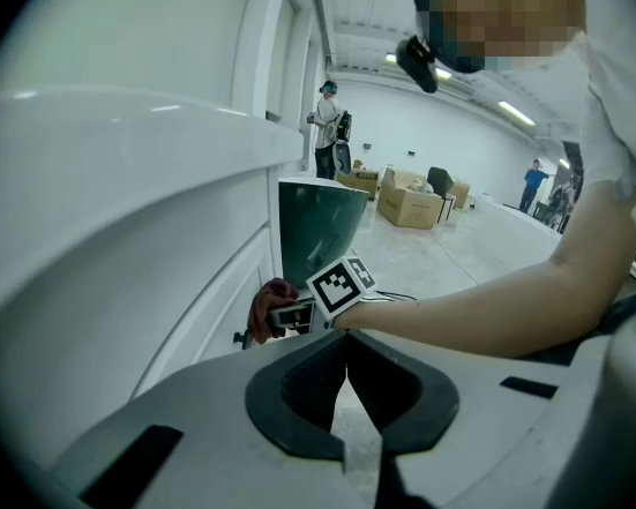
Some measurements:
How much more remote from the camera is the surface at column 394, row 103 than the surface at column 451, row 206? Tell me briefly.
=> Around 0.5 meters deeper.
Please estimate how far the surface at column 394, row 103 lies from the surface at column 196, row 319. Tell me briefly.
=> Close to 4.6 meters.
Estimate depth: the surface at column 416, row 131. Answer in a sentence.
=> I'd say 3.0 meters.
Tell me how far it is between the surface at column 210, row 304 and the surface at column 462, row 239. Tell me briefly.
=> Somewhere around 2.6 meters.
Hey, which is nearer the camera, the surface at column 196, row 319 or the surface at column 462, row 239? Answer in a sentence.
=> It looks like the surface at column 196, row 319 is nearer.
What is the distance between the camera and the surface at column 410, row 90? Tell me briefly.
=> Around 2.5 meters.
